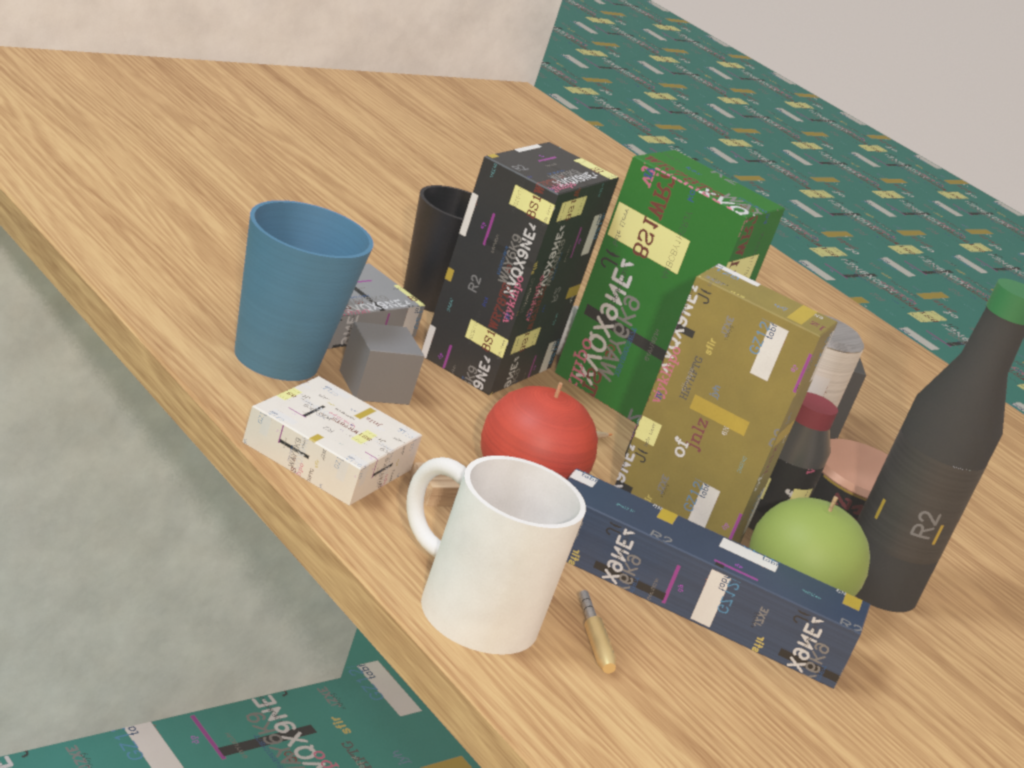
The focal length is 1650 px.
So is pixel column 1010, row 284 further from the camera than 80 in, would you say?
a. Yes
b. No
b. No

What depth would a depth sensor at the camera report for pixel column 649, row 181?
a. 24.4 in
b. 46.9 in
b. 46.9 in

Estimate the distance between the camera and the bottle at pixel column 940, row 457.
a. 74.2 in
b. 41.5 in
b. 41.5 in

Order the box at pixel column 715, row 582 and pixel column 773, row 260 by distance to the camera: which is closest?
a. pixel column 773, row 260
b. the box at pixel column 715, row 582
b. the box at pixel column 715, row 582

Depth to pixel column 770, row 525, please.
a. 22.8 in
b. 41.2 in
b. 41.2 in

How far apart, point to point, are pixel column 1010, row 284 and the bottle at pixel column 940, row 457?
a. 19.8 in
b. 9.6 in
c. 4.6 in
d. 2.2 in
c. 4.6 in

